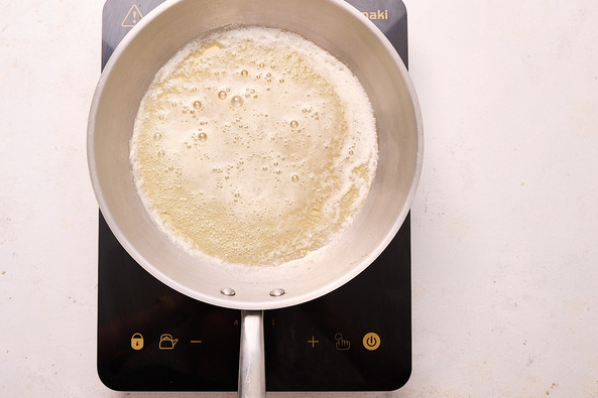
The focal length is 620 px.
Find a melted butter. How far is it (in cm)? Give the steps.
Location: (253, 146)
Opposite edges: (130, 158), (374, 136)
Size in pixels = √((374 - 130)² + (158 - 136)²) = 245 px
Actual size ≈ 21.3 cm
Distance = focal length · actual size / size in pixels = 620 · 21.3 / 245 = 53.9 cm
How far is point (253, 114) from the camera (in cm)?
53.7
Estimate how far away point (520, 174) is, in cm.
58.3
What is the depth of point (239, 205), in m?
0.53
